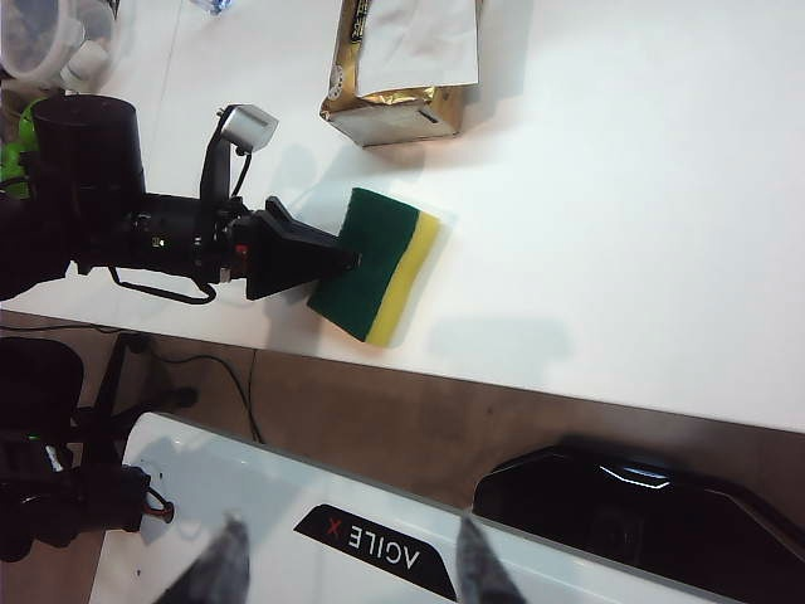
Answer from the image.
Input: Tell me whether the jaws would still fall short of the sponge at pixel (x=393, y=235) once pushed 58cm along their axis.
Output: no
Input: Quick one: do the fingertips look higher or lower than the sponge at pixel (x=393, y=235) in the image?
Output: lower
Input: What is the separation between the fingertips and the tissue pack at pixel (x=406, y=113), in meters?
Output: 0.351
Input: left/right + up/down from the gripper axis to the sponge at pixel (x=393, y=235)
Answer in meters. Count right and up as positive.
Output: [-0.010, -0.093]
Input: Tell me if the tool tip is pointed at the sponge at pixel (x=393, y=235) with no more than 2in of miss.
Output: no
